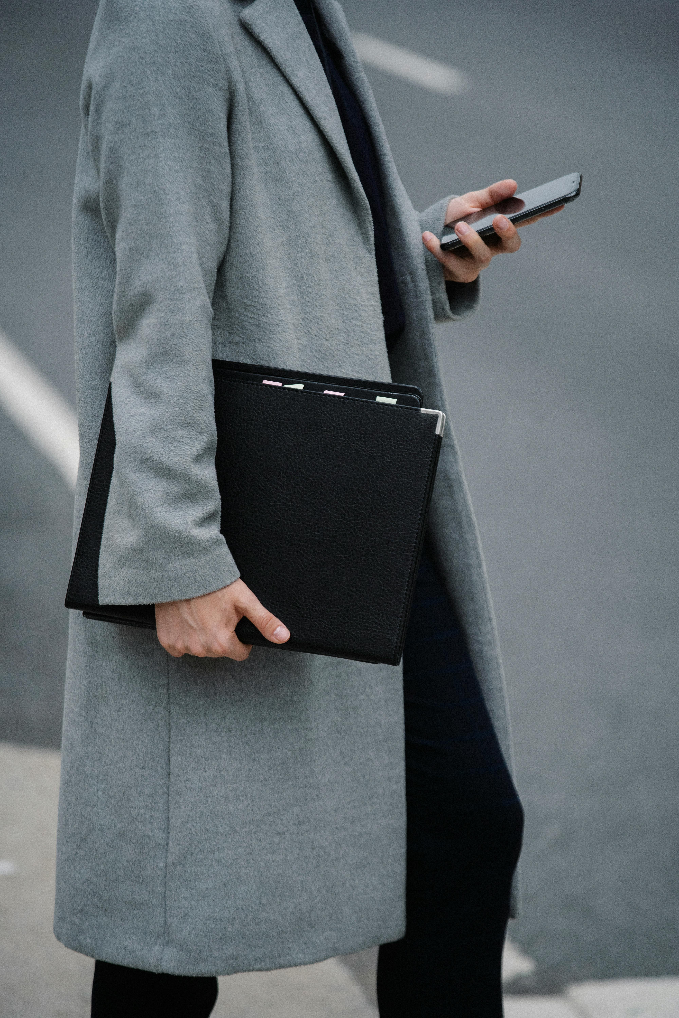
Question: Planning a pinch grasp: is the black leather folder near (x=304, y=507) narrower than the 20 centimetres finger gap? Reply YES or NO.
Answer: NO

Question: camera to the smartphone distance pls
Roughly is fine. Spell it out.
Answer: One hundred thirty-nine centimetres

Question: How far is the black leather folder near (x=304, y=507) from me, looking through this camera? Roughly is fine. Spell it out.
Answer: One hundred twenty centimetres

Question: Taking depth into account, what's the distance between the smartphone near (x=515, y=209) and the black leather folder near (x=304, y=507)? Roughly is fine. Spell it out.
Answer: Thirty-nine centimetres

